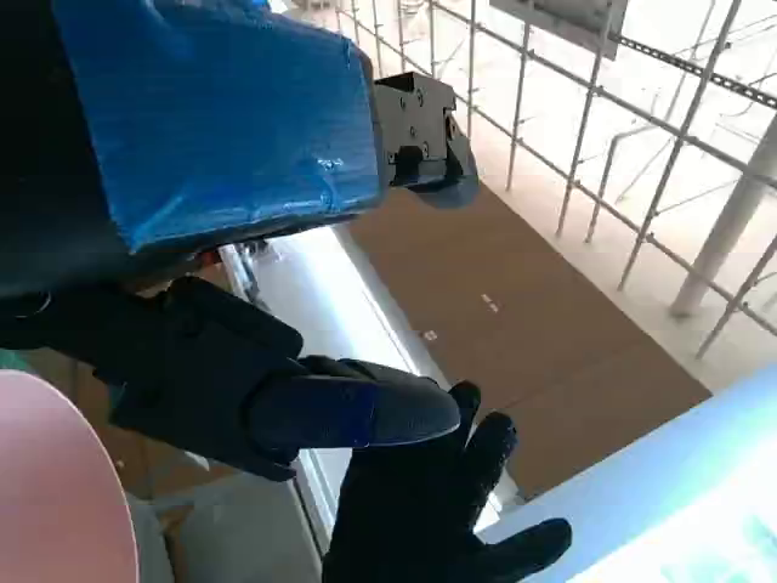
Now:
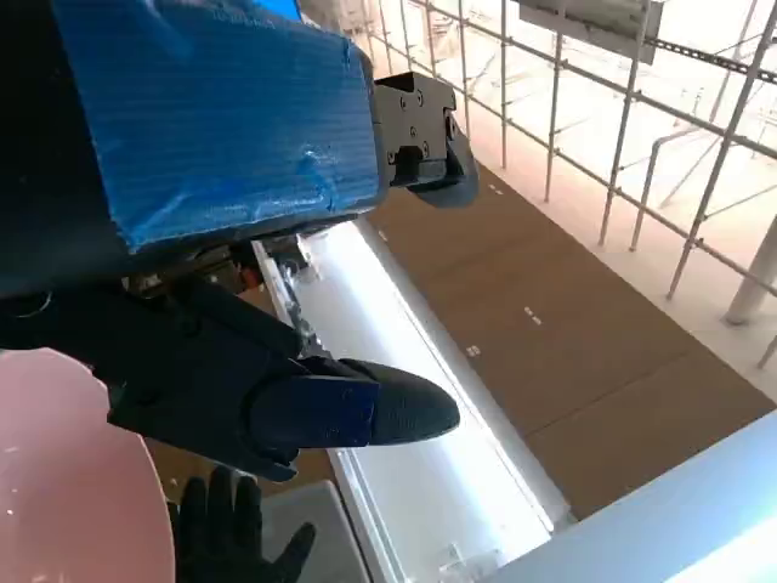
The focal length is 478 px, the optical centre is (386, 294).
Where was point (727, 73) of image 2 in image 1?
[684, 74]
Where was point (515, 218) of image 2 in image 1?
[477, 205]
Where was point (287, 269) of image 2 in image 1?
[245, 248]
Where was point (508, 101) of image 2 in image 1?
[474, 88]
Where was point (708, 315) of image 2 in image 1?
[654, 307]
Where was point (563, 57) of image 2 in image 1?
[530, 47]
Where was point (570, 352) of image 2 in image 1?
[524, 340]
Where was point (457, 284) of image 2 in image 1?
[417, 270]
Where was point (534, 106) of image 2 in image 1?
[500, 95]
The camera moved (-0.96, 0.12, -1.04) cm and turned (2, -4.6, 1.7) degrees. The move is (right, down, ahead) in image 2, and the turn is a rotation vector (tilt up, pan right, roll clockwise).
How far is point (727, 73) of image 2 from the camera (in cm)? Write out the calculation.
Match in image 1: (684, 74)
Lens distortion: small
With the camera's turn undone = (684, 74) rotated by (-2, 4.6, -1.7) degrees = (728, 73)
Disparity in x = 728 − 727 = 1 px, too small to triangulate
Depth ≈ 224.2 cm
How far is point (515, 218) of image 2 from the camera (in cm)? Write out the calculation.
Match in image 1: (477, 205)
Lens distortion: small
With the camera's turn undone = (477, 205) rotated by (-2, 4.6, -1.7) degrees = (514, 217)
Disparity in x = 514 − 515 = -1 px, too small to triangulate
Depth ≈ 267.3 cm
